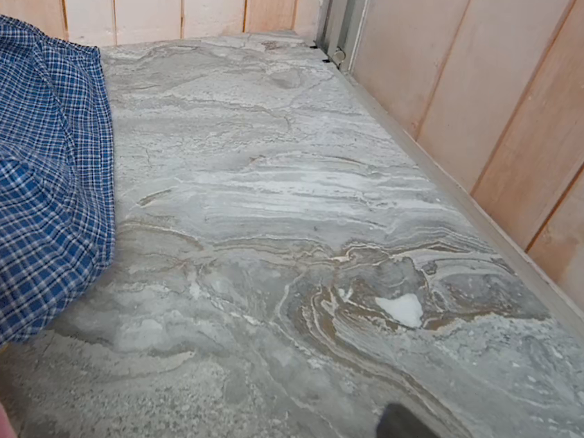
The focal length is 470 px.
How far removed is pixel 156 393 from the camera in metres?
0.201

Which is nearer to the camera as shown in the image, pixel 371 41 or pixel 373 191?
pixel 373 191

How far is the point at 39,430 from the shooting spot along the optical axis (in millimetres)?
178

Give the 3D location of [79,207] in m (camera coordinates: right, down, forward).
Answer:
(-0.110, -0.005, 0.222)

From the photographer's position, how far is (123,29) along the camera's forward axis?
43.1 centimetres

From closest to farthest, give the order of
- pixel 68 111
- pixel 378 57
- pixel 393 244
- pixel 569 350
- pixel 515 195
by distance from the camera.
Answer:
pixel 569 350, pixel 393 244, pixel 68 111, pixel 515 195, pixel 378 57

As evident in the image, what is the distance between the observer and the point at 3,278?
0.145 m

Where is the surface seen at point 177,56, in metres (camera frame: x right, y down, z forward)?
(-0.106, -0.143, 0.413)

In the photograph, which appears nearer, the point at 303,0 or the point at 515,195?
the point at 515,195

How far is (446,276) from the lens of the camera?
0.925 ft

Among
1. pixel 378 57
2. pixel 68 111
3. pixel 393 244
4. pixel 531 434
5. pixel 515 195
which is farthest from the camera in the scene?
pixel 378 57

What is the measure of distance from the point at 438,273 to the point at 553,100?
5.69 inches

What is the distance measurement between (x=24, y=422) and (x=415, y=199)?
0.248m

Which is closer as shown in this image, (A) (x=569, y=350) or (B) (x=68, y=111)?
(A) (x=569, y=350)

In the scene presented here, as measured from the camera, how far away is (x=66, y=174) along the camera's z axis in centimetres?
23.8

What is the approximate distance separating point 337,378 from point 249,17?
1.209 feet

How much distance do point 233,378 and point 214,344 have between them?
1.7 cm

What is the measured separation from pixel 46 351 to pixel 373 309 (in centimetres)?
16.0

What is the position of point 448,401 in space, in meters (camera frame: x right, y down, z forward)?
(0.060, 0.070, 0.232)

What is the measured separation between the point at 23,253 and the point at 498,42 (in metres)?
0.347

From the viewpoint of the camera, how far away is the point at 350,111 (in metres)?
0.385

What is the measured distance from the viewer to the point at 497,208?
401mm

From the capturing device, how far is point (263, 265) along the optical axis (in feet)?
0.859
